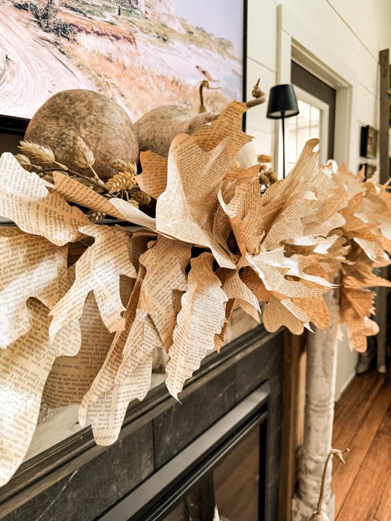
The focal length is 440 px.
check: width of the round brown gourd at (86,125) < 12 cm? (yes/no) No
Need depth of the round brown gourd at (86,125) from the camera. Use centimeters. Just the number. 64.4
